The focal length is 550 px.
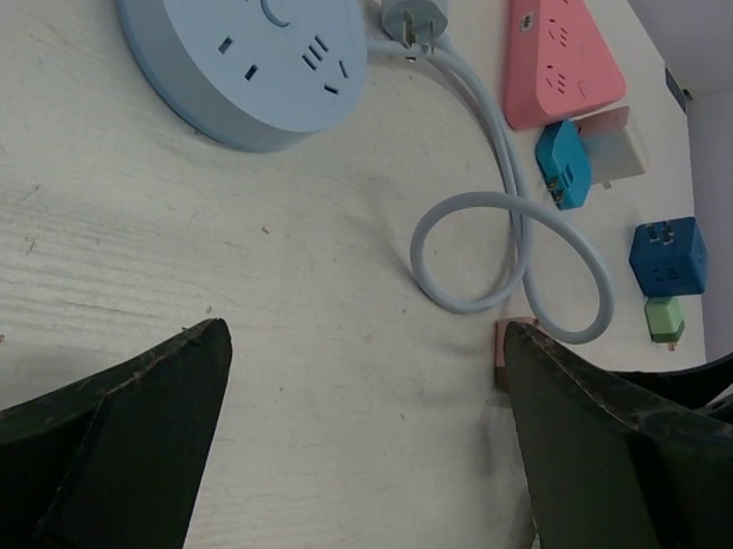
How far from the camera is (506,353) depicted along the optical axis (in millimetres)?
146

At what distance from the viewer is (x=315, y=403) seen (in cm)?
24.5

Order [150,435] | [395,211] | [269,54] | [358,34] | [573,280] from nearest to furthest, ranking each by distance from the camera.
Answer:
[150,435]
[269,54]
[358,34]
[395,211]
[573,280]

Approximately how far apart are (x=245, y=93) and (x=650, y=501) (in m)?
0.182

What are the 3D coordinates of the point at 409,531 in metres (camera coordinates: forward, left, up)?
(0.280, -0.022, -0.133)

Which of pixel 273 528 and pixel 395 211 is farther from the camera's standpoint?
pixel 395 211

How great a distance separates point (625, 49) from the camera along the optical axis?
2.086 ft

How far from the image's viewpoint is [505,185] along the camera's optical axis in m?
0.387

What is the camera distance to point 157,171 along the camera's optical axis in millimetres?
203

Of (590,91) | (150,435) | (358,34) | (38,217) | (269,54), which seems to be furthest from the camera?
(590,91)

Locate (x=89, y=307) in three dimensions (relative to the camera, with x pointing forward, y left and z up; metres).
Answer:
(0.182, 0.091, -0.011)

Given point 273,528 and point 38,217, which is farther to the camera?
point 273,528

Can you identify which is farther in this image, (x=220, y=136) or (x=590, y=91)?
(x=590, y=91)

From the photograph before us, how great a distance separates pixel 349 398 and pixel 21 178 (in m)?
0.160

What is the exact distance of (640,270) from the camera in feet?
1.846

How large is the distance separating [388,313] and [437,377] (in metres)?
0.054

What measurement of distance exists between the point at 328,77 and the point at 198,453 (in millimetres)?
163

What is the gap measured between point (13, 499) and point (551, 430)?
3.46 inches

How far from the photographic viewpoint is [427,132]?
32.7 cm

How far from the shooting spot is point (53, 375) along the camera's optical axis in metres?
0.172

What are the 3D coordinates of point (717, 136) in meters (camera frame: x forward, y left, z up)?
(0.846, -0.561, 0.220)

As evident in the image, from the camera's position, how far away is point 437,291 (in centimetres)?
30.9

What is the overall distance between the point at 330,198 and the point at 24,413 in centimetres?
19.2
